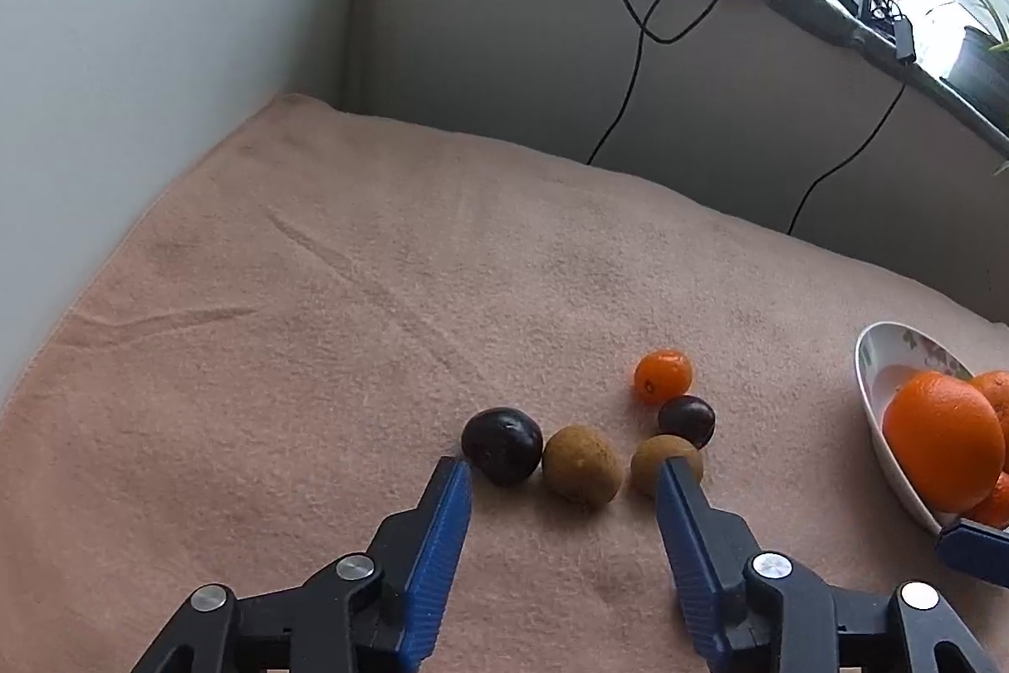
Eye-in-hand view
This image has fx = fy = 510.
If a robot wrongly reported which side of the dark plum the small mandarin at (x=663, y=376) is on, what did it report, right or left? Left
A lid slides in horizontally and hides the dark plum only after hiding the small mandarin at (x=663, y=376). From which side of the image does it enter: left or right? Right
